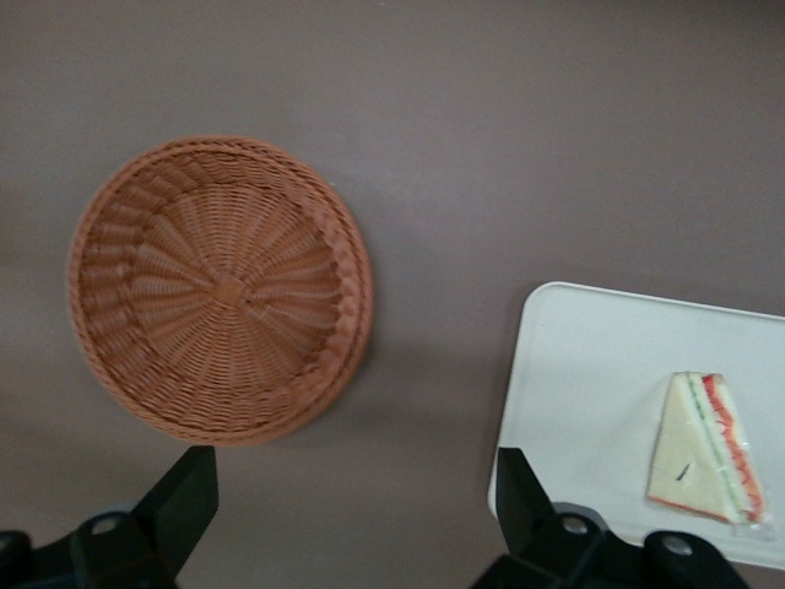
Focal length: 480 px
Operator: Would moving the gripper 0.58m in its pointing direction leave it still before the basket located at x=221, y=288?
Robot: no
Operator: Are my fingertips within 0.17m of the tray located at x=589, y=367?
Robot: no
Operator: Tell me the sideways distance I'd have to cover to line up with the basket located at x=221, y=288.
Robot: 0.163m left.
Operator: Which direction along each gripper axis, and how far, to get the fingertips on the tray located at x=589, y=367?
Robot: 0.216m right / 0.072m down / 0.323m forward.
